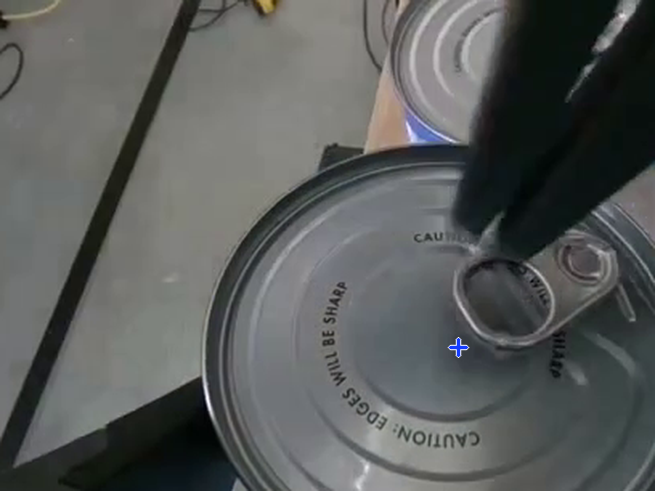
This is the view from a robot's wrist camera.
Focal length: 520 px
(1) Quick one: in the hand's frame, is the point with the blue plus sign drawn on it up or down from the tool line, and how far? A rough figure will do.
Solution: About 2 centimeters up.
